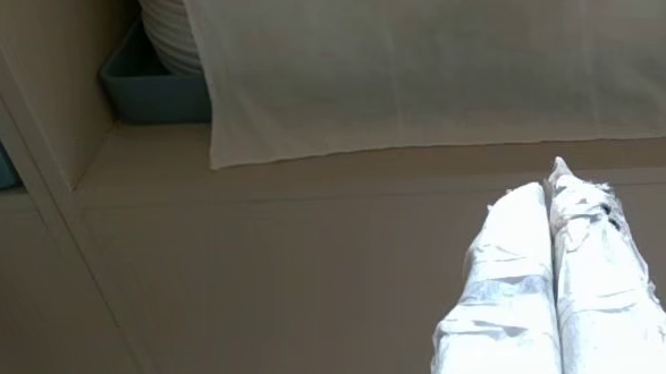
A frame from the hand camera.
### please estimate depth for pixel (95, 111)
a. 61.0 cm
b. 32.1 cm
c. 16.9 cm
a

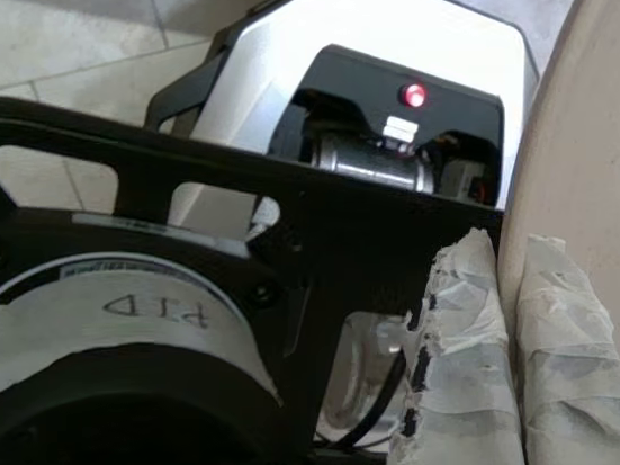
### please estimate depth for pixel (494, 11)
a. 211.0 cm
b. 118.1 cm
b

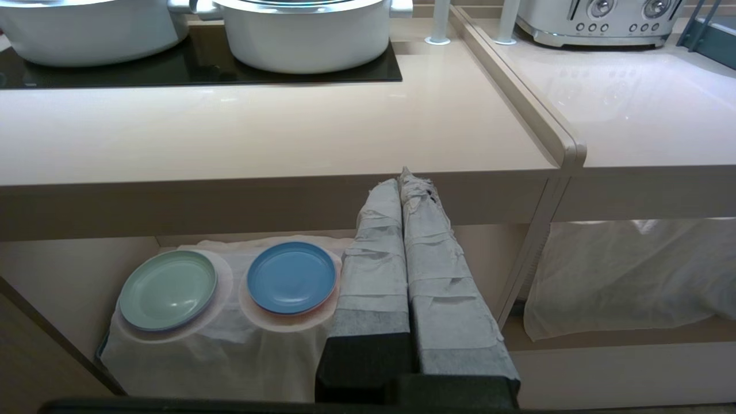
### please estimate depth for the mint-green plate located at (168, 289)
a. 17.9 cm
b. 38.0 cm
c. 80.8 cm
c

